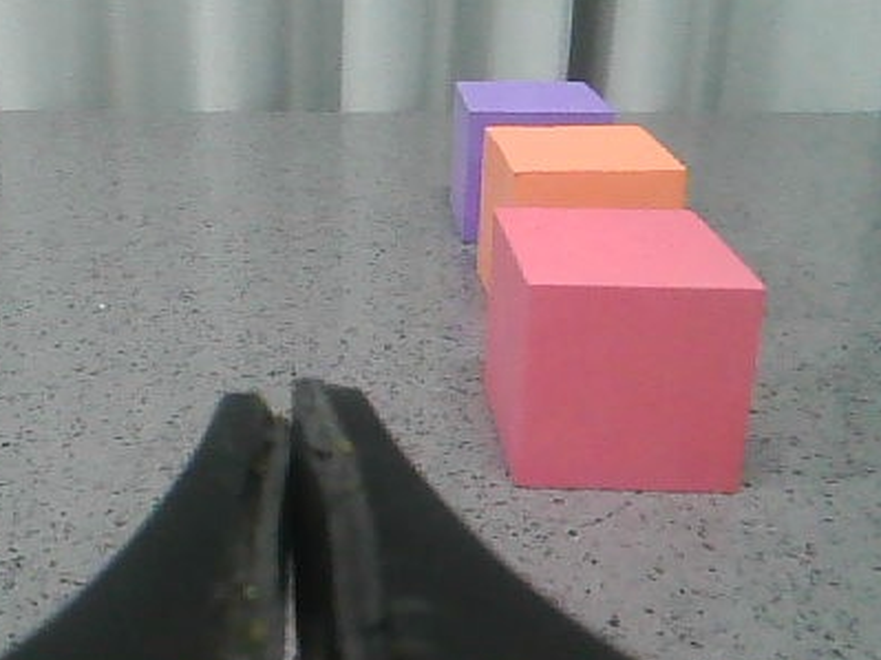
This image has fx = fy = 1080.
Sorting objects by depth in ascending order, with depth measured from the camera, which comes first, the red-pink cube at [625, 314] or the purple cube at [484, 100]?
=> the red-pink cube
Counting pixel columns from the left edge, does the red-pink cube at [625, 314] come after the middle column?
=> yes
